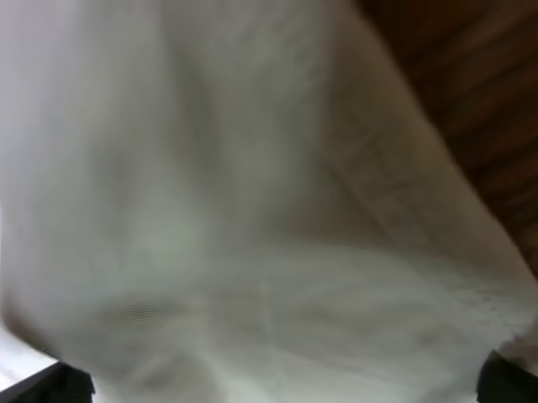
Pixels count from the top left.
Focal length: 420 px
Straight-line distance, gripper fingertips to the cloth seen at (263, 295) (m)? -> Around 0.021m, I'd say.
